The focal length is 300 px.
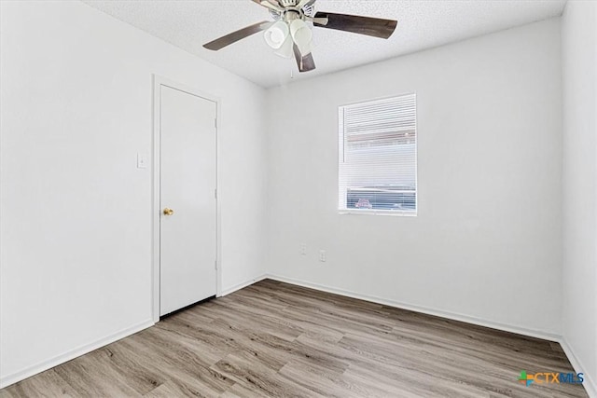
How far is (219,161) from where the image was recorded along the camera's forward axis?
10.9ft

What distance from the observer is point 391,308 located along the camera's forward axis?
3021 millimetres

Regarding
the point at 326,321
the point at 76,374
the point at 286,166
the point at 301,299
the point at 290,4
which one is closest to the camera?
the point at 290,4

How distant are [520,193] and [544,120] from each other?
1.94ft

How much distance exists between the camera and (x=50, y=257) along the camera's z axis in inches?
80.0

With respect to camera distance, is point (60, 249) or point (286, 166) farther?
point (286, 166)

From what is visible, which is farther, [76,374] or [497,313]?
[497,313]

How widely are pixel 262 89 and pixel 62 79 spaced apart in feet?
7.61

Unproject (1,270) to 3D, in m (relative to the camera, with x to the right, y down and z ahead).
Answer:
(-1.79, 0.43, 1.82)

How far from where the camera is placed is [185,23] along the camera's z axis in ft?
8.04

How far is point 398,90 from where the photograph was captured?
303cm

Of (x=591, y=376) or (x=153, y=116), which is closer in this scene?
(x=591, y=376)

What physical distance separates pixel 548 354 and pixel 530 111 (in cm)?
184

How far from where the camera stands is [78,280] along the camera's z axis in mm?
2178

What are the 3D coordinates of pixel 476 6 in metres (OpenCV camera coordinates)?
(1.30, -1.41, 2.21)

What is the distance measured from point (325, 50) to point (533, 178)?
2119mm

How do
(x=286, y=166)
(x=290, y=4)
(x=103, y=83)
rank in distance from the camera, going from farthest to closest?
(x=286, y=166) > (x=103, y=83) > (x=290, y=4)

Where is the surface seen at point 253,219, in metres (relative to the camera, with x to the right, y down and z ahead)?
(-0.58, 0.26, 3.85)

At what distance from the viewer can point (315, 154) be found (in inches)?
142

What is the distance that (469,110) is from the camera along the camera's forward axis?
2.67m

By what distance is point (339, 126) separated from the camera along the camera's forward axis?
135 inches

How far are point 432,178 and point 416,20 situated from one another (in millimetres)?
1348

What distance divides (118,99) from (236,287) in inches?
90.1
